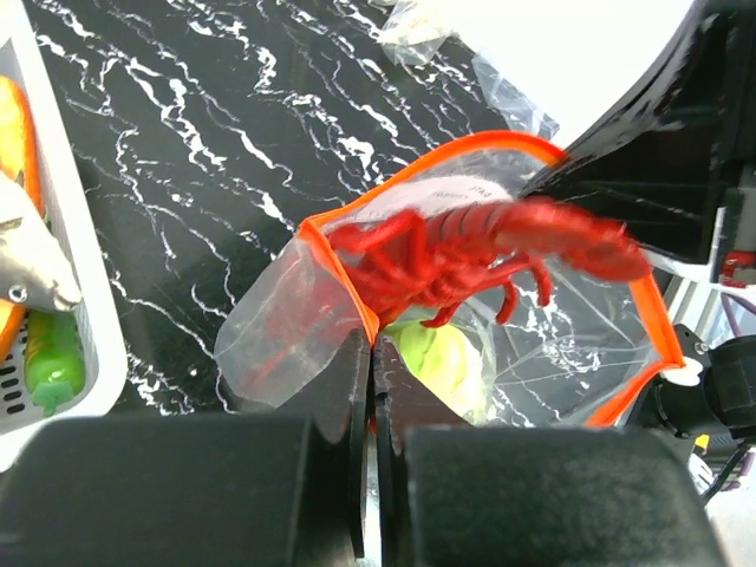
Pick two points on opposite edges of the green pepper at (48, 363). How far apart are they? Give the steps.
Physical size ~ 3.3 cm
Edges: (25, 363), (83, 363)
Size in pixels = 83 - 25 = 58 px
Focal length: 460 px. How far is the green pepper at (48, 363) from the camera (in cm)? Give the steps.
Depth = focal length * physical size / size in pixels = 460 * 3.3 / 58 = 26.2 cm
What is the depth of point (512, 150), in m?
0.193
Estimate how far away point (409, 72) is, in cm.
56.9
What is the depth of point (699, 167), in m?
0.150
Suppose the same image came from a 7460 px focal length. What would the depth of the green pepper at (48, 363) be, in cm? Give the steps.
Depth = focal length * physical size / size in pixels = 7460 * 3.3 / 58 = 424.4 cm
